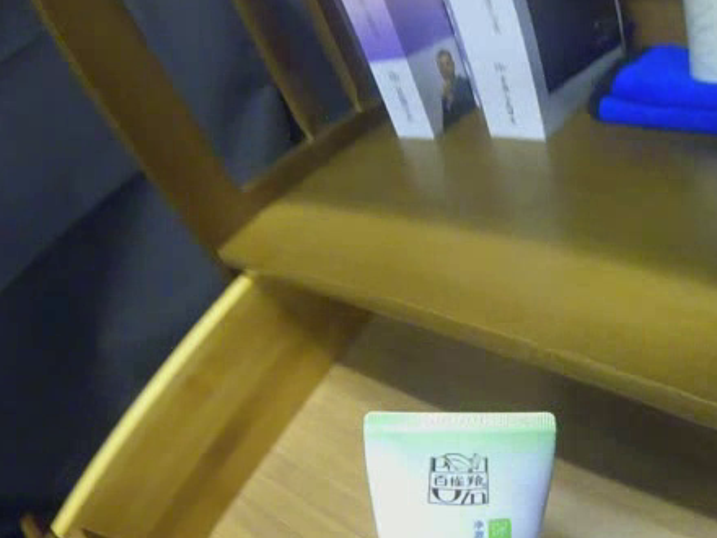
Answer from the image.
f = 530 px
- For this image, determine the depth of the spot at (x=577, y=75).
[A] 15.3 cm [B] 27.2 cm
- [B] 27.2 cm
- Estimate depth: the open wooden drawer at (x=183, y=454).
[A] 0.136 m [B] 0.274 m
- [B] 0.274 m
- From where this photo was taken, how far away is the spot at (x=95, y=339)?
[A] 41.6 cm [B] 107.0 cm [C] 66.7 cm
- [C] 66.7 cm
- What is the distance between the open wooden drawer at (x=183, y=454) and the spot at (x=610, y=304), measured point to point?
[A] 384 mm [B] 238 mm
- [B] 238 mm
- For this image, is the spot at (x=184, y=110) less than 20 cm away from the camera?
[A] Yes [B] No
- [B] No
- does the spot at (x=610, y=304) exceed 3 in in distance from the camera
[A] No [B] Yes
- [B] Yes
